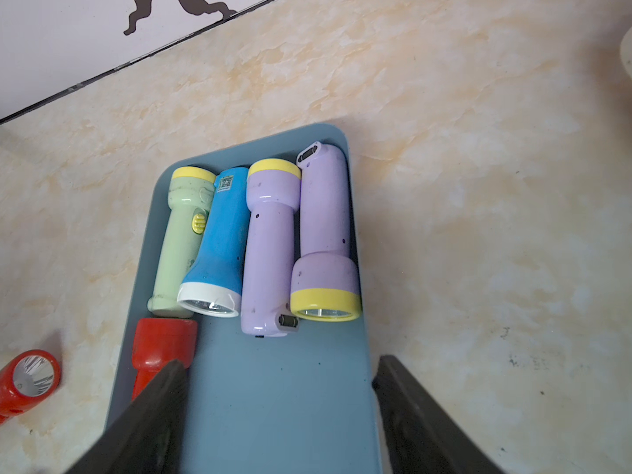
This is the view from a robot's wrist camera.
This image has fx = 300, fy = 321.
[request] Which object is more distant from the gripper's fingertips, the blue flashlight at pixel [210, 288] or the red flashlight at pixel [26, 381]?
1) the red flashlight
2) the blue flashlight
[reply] 1) the red flashlight
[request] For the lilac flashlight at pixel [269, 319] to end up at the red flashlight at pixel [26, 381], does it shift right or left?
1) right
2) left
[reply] 2) left
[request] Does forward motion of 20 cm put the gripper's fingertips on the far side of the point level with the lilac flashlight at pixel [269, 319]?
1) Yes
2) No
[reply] 1) Yes
